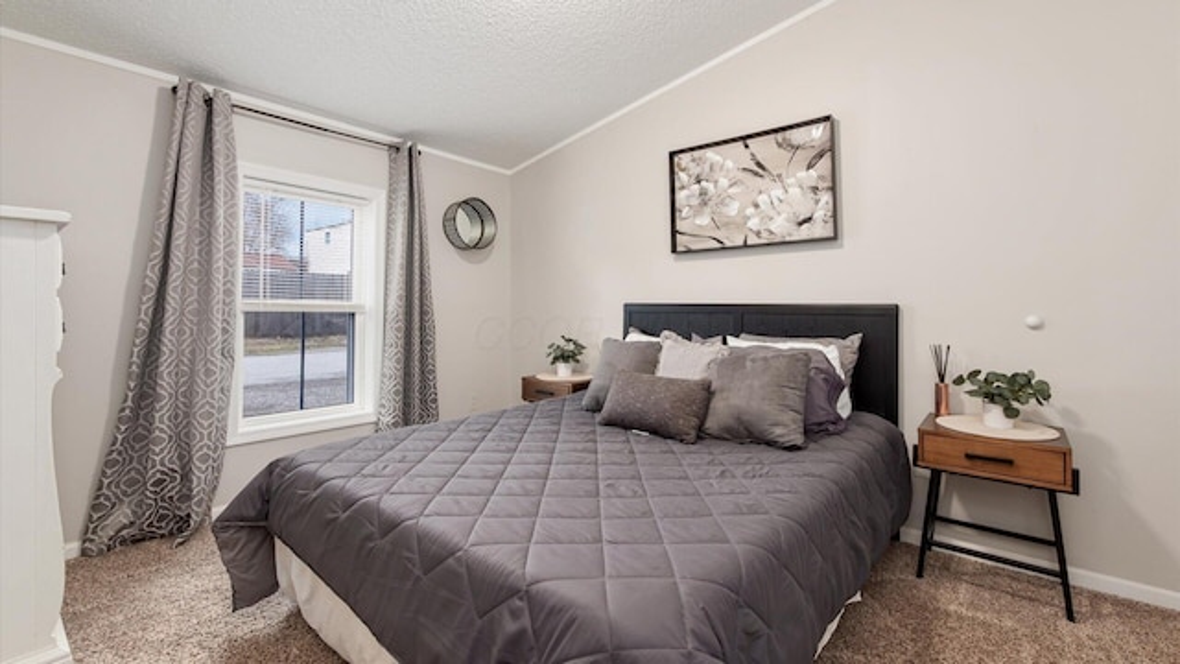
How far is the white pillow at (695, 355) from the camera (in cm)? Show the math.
Edge pixels: (660, 342), (727, 350)
Real size: about 33.0 cm
Size in pixels = sqrt((727 - 660)^2 + (350 - 342)^2) = 67 px
Focal length: about 520 px
Depth = focal length * real size / size in pixels = 520 * 33.0 / 67 = 256.1 cm
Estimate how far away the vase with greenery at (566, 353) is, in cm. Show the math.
Edge pixels: (564, 334), (564, 378)
Real size: about 31.0 cm
Size in pixels = 378 - 334 = 44 px
Depth = focal length * real size / size in pixels = 520 * 31.0 / 44 = 366.4 cm
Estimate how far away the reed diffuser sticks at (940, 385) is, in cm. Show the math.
Edge pixels: (940, 343), (940, 416)
Real size: about 33.4 cm
Size in pixels = 416 - 343 = 73 px
Depth = focal length * real size / size in pixels = 520 * 33.4 / 73 = 237.9 cm
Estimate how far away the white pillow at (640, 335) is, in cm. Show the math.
Edge pixels: (623, 338), (660, 339)
Real size: about 22.7 cm
Size in pixels = sqrt((660 - 623)^2 + (339 - 338)^2) = 37 px
Depth = focal length * real size / size in pixels = 520 * 22.7 / 37 = 319.0 cm
